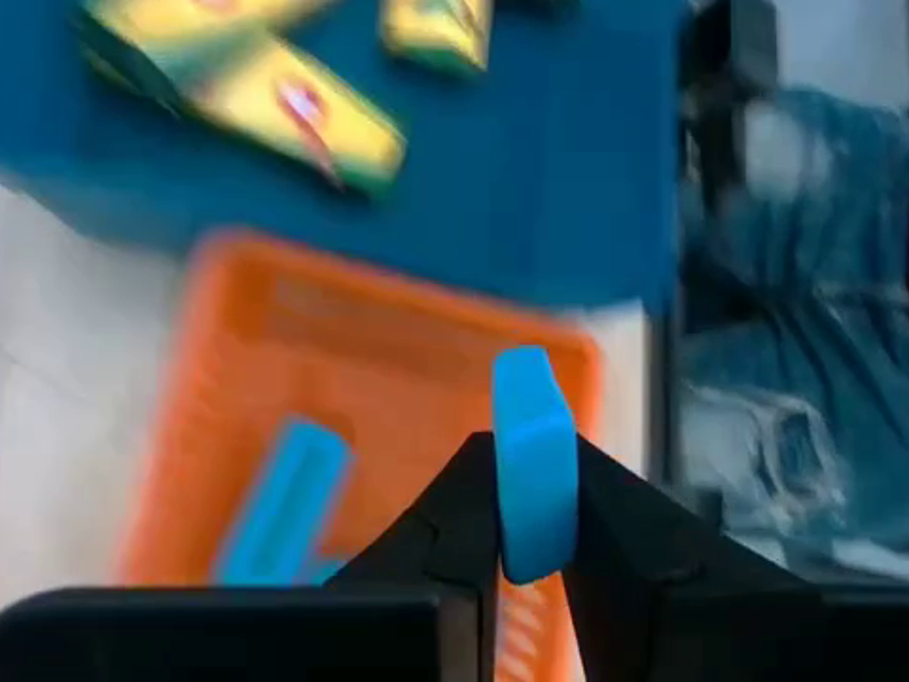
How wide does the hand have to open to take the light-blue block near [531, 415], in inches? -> The width of the light-blue block near [531, 415] is 0.4 in.
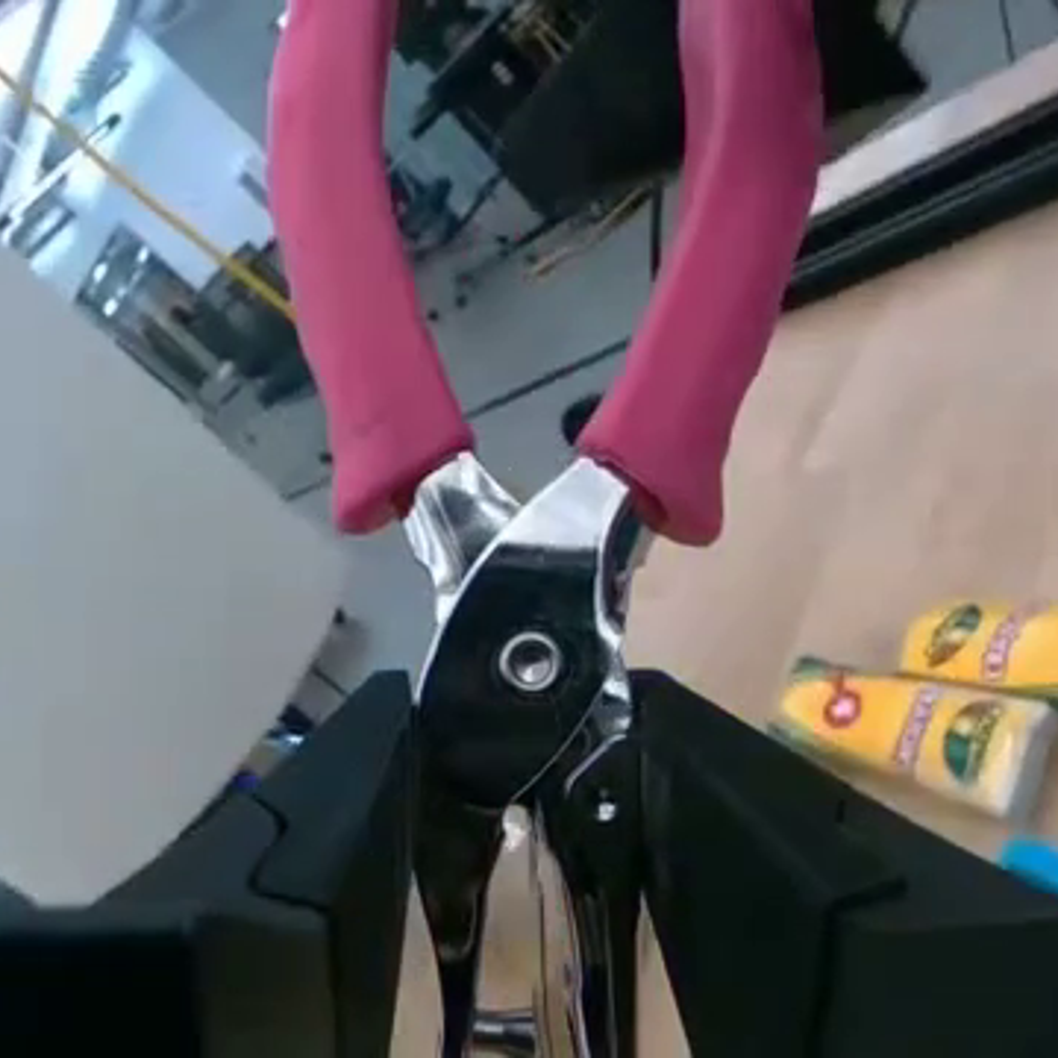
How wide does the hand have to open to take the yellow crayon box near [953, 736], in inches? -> The width of the yellow crayon box near [953, 736] is 1.2 in.
